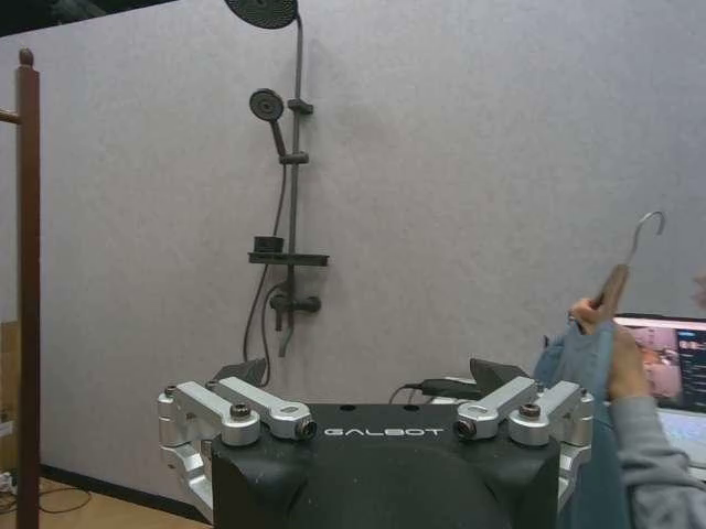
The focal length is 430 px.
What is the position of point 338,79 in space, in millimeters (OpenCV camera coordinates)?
(-40, -698, 1593)

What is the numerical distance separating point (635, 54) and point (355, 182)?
0.93 meters

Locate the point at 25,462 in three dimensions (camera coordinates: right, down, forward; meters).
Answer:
(-0.727, 0.438, 0.966)

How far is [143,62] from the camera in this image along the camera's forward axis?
190.5cm

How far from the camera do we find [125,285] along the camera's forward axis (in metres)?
1.96

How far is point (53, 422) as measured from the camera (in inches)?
83.82

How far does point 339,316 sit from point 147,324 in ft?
3.01

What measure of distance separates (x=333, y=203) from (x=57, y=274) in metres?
1.49

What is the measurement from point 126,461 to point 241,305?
965 millimetres

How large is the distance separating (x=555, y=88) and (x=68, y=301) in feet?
7.41

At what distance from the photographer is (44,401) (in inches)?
84.64

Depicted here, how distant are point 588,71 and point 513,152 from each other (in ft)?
1.04

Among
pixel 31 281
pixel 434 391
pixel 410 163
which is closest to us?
pixel 31 281

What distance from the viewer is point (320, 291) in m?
1.62

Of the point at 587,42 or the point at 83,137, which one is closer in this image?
the point at 587,42

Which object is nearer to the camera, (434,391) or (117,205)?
(434,391)

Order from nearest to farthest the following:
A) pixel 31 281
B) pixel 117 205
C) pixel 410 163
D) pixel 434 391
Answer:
pixel 31 281 < pixel 434 391 < pixel 410 163 < pixel 117 205

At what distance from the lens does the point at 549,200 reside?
53.24 inches

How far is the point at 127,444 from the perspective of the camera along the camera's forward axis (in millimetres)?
1961

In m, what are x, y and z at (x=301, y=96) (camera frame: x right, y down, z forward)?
(-0.180, -0.658, 1.647)

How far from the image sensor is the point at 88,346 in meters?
2.04

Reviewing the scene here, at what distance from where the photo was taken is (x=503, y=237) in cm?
140.2

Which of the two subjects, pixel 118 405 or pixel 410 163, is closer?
pixel 410 163
